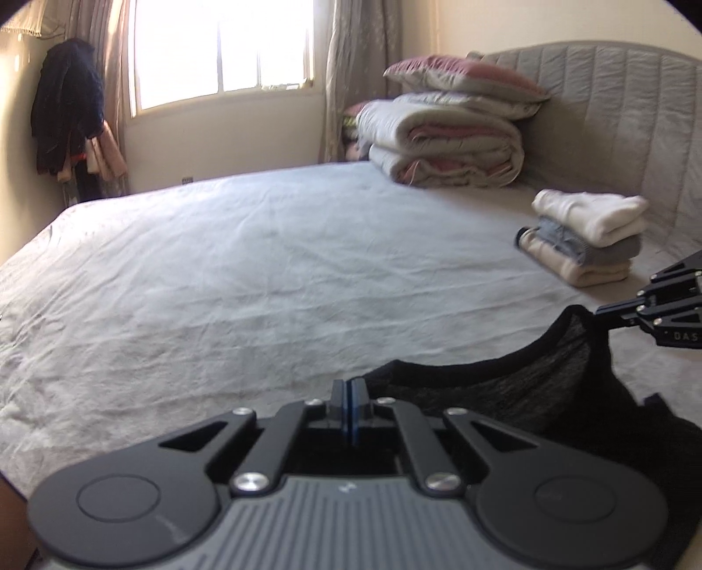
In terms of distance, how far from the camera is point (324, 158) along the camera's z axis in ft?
7.404

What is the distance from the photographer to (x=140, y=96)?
5.661ft

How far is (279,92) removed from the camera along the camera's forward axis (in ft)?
6.558

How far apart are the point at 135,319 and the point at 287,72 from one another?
2.460m

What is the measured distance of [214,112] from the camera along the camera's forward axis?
1.942m

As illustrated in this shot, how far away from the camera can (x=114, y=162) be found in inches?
67.87

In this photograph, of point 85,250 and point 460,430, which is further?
point 85,250

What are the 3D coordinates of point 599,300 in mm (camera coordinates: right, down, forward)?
(409, -13, 414)

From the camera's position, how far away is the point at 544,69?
86.4 cm

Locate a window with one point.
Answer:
(223, 48)

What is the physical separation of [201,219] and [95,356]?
0.544 metres

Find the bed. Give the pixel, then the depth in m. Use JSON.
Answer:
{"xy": [246, 262], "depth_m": 0.534}

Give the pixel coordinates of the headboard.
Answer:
[614, 109]

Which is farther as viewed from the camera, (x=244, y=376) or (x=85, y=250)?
(x=85, y=250)

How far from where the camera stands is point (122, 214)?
0.921 metres

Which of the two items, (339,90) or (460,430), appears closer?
(460,430)

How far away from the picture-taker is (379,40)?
6.040 feet

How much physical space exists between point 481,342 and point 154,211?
1.021 meters

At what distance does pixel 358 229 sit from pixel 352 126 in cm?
166.2

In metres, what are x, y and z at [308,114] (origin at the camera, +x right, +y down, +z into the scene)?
(-0.280, -1.453, 2.134)

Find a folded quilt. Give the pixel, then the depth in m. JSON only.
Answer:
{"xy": [443, 145], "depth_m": 0.947}
